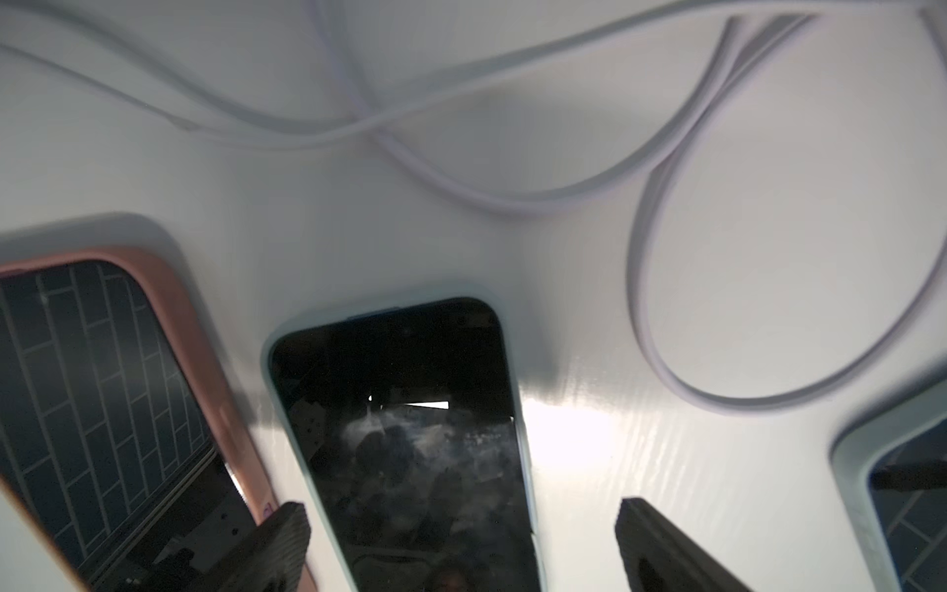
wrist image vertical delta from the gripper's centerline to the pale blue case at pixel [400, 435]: Up by 0.5 centimeters
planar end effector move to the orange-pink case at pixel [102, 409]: Left by 10.4 centimeters / up by 2.1 centimeters
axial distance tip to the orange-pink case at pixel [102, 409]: 1.0 centimeters
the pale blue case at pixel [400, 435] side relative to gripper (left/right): Left
